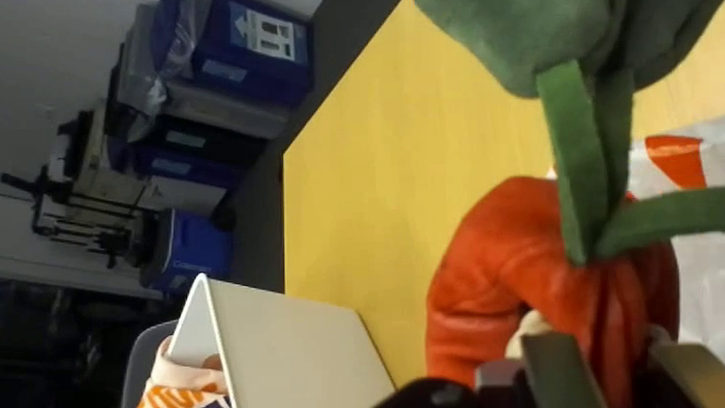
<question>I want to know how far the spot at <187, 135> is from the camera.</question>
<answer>about 181.8 inches</answer>
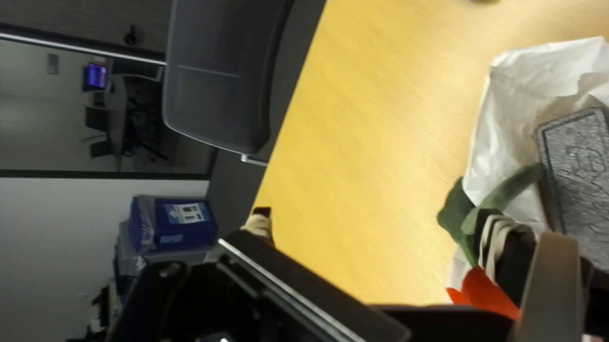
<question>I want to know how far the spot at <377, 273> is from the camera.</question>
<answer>about 23.4 inches</answer>
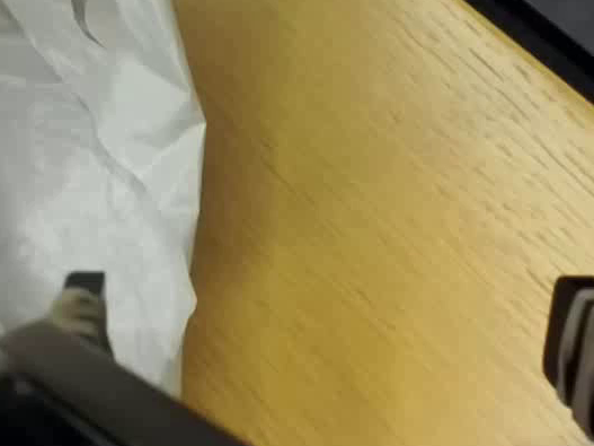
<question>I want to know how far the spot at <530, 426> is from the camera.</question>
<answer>about 10.1 inches</answer>
